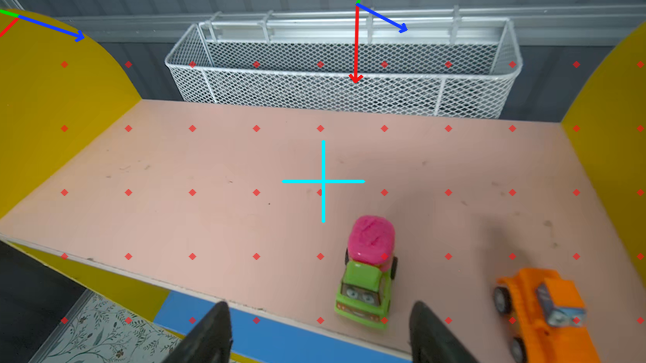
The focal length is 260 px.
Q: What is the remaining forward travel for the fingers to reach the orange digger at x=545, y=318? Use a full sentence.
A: Along the gripper's pointing direction, the orange digger at x=545, y=318 lies ahead of the fingertips by 1.5 cm.
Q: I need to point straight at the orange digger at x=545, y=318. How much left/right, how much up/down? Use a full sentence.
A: The planar move that aligns the end effector with the orange digger at x=545, y=318 is 10.5 cm right and 2.5 cm down.
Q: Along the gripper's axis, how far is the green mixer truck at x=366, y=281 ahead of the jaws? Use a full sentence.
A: Along the tool axis, the green mixer truck at x=366, y=281 sits beyond the tool tip by 3.3 cm.
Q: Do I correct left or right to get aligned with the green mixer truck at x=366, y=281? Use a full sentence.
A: With respect to the fingers, the green mixer truck at x=366, y=281 is located on the right.
